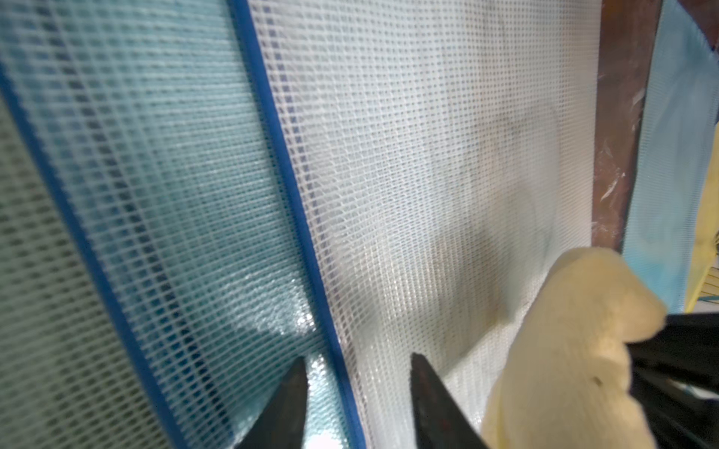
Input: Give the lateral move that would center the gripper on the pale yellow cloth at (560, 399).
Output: 76 mm to the right.
